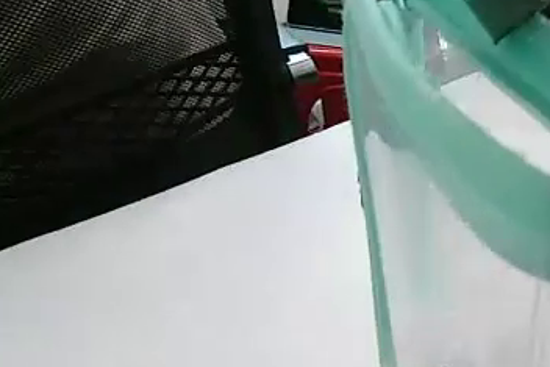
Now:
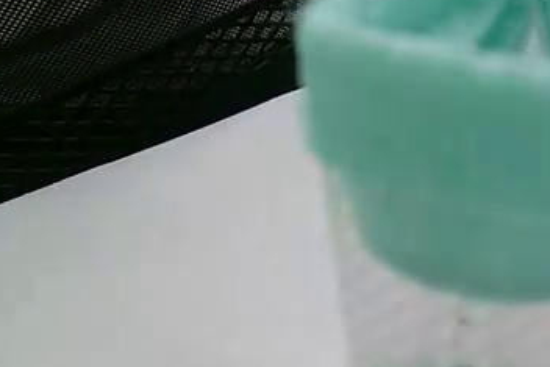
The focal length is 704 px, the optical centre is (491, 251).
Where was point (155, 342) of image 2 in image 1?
out of view
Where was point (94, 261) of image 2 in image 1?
[75, 355]
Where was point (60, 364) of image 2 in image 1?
out of view
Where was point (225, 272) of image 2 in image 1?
[200, 362]
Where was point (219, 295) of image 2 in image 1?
out of view
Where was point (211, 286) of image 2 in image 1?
out of view
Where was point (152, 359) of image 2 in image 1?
out of view
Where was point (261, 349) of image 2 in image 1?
out of view
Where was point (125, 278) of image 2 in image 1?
out of view
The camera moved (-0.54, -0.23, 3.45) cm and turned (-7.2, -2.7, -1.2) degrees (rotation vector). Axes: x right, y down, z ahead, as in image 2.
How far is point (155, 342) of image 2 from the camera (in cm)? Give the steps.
In image 1: out of view, so can't triangulate
Depth by eye ≈ 29.0 cm
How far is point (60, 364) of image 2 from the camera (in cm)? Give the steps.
In image 1: out of view, so can't triangulate
Depth by eye ≈ 28.5 cm
